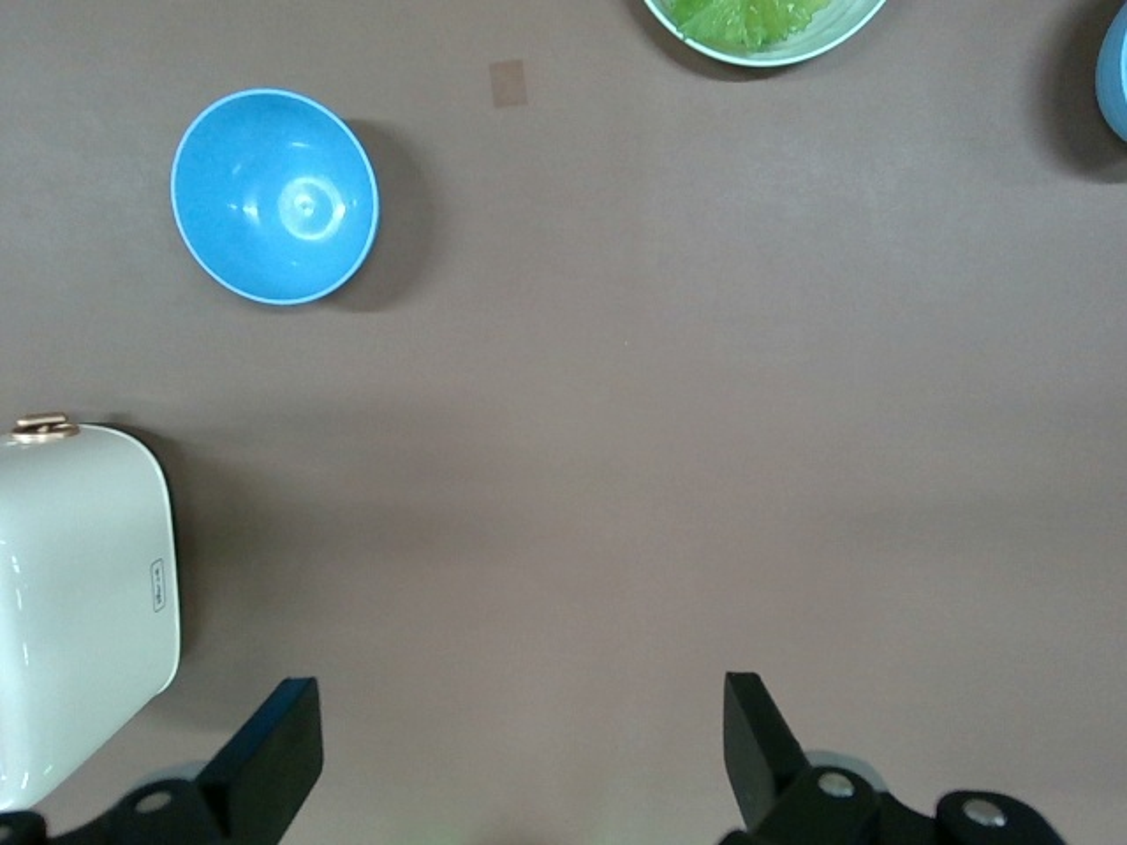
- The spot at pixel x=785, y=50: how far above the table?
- 1.8 cm
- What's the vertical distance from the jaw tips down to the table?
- 36.6 cm
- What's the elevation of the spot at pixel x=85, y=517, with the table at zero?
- 9.1 cm
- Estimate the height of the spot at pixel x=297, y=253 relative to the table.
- 1.5 cm
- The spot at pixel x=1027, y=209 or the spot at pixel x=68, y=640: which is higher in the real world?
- the spot at pixel x=68, y=640
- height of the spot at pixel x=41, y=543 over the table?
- 13.0 cm
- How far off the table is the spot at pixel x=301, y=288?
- 3.6 cm
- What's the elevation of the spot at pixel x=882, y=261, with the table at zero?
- 0.0 cm
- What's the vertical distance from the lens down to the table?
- 51.3 cm
